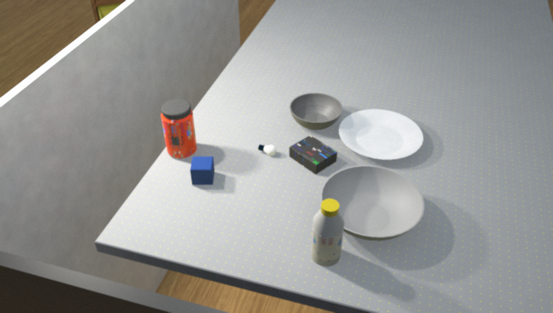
Query: What's the camera depth reading for the bulb at (267, 149)? Report lengths in centimeters. Just the number.
Result: 115.0
Query: For the box at (313, 154) and the bottle at (327, 234), which is farther from the camera?
Result: box
Query: How far off is the bowl at (374, 201) from whoever took this picture? Report lengths in centimeters. Just the number.
Result: 104.5
Query: Pixel (400, 190) is how far from the camera? Report lengths in centimeters. Just the number.
Result: 103.5
Query: Pixel (524, 105) — depth? Report lengths in centimeters. Just the number.
Result: 131.5
Query: From the viewpoint of this shot, is pixel (384, 154) under 63 cm away?
Result: No.
Query: Compute the depth of pixel (311, 310) in camera coordinates. Report lengths in centimeters. Just the number.
Result: 189.7
